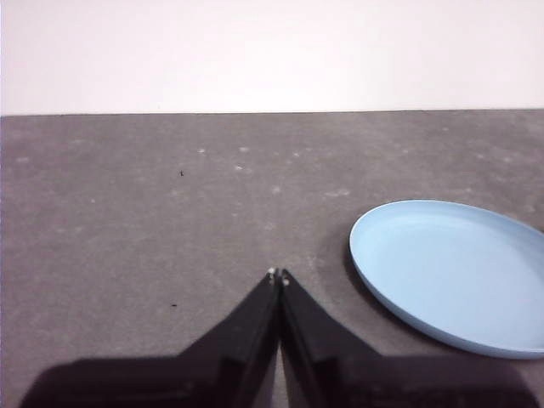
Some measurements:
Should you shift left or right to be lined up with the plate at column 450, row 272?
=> Right, I think.
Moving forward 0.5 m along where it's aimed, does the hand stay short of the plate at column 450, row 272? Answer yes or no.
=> no
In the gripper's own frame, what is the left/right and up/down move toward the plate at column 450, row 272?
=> The gripper should go 0.155 m to the right and 0.108 m down.
